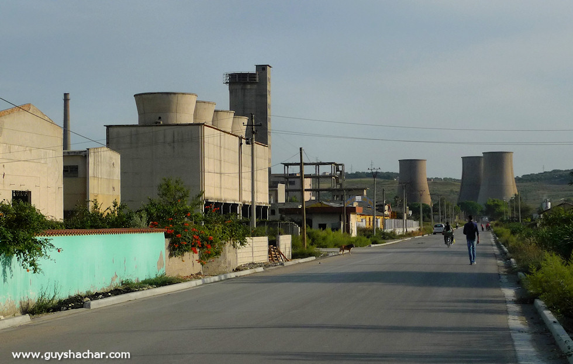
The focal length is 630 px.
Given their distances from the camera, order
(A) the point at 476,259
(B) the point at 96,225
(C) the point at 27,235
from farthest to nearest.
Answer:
(A) the point at 476,259 → (B) the point at 96,225 → (C) the point at 27,235

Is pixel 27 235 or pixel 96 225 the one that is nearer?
pixel 27 235

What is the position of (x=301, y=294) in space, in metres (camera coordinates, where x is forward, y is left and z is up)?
(15.47, -0.38, -2.74)

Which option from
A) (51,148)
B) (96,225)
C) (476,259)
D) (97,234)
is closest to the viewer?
(97,234)

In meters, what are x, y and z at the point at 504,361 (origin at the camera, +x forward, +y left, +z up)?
(7.91, -2.72, -2.24)

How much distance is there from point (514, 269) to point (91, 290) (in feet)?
49.5

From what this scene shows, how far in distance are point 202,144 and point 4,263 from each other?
143 feet

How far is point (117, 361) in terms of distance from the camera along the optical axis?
788 cm

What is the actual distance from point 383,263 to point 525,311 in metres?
14.6

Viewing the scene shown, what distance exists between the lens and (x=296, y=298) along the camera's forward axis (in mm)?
14453

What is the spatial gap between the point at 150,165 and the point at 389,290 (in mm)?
43798

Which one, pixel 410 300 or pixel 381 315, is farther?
pixel 410 300

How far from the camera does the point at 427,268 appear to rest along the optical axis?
23.9m

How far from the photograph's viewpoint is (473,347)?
345 inches

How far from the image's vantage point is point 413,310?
487 inches

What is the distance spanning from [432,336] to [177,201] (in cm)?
1496

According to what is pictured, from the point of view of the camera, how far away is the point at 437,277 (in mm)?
19781

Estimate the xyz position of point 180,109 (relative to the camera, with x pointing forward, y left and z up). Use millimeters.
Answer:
(58250, 9698, 6662)

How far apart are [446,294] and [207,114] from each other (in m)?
50.6

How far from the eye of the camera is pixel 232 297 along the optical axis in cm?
1540

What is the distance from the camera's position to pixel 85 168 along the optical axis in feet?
164

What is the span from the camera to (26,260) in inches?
507

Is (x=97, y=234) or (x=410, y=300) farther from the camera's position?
(x=97, y=234)
